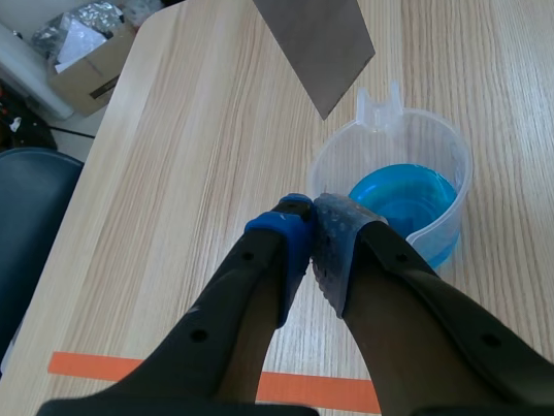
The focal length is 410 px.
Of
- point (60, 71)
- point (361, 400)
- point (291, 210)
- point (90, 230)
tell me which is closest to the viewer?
point (291, 210)

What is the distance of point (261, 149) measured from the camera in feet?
1.335

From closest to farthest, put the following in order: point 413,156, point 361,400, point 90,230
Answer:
point 361,400
point 413,156
point 90,230

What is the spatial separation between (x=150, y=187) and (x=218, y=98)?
130 mm

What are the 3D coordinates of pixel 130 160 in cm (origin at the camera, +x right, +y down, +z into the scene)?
(-17.5, -5.7, 48.5)

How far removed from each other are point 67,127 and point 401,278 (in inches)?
90.89

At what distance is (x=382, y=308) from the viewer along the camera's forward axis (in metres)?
0.092

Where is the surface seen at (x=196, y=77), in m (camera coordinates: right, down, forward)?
(-0.101, -0.164, 0.513)

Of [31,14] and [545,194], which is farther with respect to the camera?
[31,14]

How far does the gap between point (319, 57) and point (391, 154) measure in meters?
0.131

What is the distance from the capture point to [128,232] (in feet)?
1.394

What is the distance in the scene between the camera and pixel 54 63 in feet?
6.427

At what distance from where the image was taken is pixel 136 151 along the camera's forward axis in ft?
1.607

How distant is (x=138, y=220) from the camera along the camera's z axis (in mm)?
428

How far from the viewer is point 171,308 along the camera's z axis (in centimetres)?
35.5

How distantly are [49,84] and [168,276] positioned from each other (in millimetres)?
1980

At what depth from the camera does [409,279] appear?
0.083 meters

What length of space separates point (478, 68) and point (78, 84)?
1996 millimetres

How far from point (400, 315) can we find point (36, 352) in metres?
0.425

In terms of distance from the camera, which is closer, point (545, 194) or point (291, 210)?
point (291, 210)

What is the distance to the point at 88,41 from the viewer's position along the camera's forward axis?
1.906 meters

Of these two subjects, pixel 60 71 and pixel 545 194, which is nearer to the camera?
pixel 545 194

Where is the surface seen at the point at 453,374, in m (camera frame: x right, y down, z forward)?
(0.029, 0.028, 0.066)
